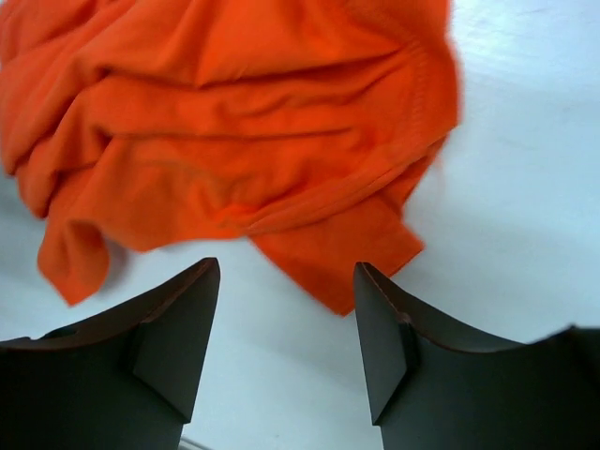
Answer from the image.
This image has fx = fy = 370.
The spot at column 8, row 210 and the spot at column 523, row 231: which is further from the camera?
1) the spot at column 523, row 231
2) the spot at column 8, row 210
2
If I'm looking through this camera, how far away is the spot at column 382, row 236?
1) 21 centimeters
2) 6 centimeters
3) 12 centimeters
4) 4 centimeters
1
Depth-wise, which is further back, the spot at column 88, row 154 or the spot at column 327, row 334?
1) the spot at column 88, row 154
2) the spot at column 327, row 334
2
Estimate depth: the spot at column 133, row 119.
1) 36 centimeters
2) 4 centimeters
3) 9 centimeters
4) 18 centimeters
4
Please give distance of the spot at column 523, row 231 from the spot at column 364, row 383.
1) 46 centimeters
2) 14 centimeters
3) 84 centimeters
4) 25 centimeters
2
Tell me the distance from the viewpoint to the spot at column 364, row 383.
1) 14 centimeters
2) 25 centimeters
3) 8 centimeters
2
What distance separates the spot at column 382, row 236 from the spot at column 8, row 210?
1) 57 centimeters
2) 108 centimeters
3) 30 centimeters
3
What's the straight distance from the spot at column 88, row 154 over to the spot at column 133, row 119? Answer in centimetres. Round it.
4 centimeters
